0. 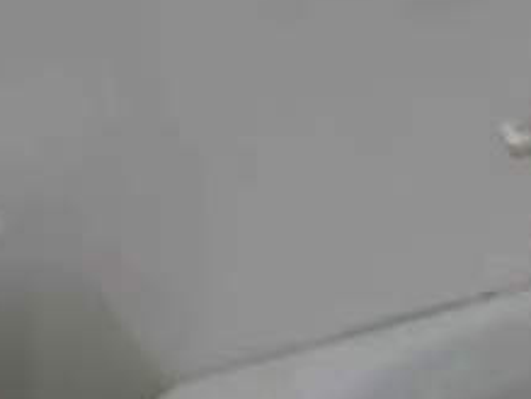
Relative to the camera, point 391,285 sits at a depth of 74.9 centimetres.
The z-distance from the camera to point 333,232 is 74.8 centimetres.
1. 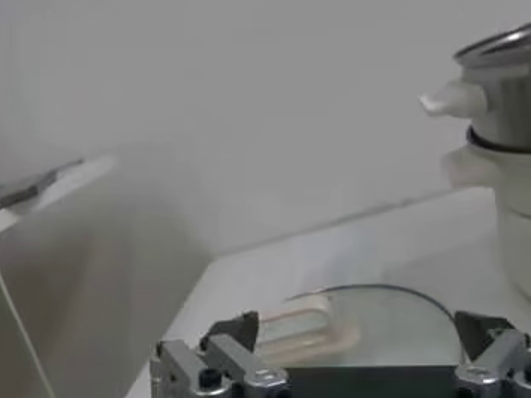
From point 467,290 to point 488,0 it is 42.0 centimetres.
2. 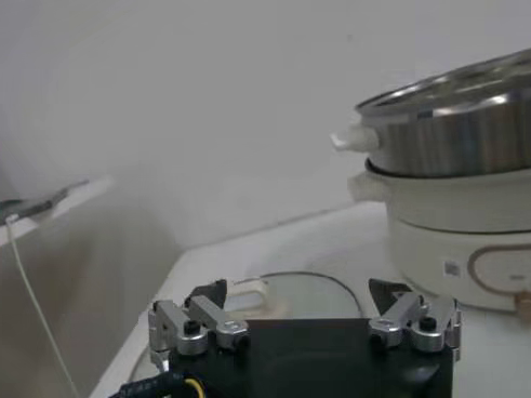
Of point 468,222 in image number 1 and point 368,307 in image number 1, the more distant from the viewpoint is point 468,222 in image number 1.
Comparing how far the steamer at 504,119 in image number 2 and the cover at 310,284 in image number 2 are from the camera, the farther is the cover.
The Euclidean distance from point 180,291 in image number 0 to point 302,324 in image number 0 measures 11.9 centimetres.
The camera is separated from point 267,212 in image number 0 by 75.5 centimetres.
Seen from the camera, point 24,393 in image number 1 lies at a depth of 98.4 centimetres.
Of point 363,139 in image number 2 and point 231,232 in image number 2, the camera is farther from point 231,232 in image number 2.
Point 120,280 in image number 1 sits 86.8 centimetres from the camera.
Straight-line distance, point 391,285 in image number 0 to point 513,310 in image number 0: 12.1 centimetres.
